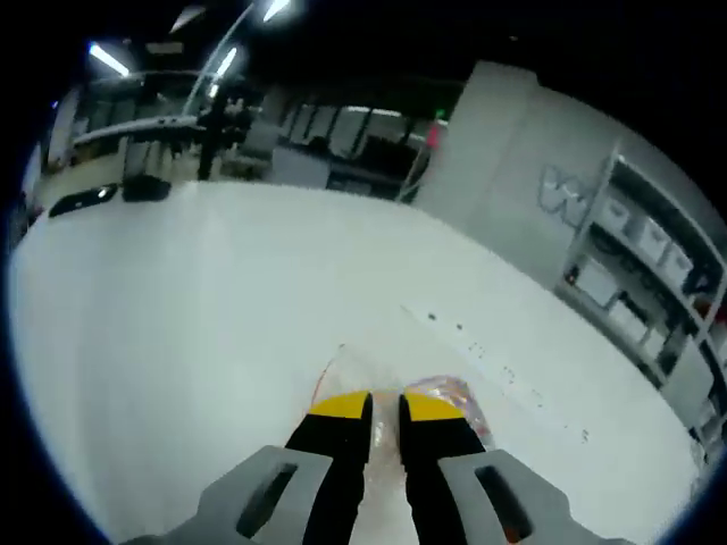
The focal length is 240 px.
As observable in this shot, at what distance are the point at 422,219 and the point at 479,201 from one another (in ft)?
5.977

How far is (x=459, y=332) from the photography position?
0.838ft

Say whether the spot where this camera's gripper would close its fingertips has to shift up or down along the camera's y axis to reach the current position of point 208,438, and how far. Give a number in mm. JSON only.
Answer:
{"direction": "down", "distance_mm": 24}

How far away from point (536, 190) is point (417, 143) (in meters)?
1.769

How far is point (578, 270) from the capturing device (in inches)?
59.72

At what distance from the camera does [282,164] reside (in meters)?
2.013

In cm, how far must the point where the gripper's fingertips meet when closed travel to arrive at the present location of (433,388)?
4.0

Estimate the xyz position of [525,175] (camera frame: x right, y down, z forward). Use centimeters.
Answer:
(148.8, -108.8, 194.0)

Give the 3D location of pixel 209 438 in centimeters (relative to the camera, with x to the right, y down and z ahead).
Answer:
(-8.5, 7.9, 8.0)

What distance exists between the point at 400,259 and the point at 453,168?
2.361 meters

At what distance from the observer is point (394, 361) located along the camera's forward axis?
0.603ft

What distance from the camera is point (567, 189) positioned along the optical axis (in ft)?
5.585

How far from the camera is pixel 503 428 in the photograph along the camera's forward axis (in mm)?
150

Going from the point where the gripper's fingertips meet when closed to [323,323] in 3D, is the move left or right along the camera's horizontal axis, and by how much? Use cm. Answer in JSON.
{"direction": "left", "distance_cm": 5.6}

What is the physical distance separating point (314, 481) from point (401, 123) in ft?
12.410

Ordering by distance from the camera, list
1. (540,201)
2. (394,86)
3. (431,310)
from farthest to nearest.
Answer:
(394,86) > (540,201) > (431,310)

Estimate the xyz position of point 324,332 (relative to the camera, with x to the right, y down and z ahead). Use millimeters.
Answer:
(-42, 39, 184)

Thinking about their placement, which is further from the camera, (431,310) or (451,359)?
(431,310)

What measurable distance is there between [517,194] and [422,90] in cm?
215.4

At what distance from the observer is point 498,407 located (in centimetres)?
17.0

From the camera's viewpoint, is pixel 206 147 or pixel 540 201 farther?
pixel 540 201

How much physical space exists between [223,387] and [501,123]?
2.781 m

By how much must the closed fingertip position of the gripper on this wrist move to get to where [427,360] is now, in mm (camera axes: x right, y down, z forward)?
(31, 12, 70)

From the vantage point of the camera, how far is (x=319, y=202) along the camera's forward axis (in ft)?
1.628

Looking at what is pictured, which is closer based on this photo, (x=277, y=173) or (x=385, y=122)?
(x=277, y=173)

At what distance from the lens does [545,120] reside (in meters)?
1.631

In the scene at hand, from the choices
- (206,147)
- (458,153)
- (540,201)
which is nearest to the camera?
(206,147)
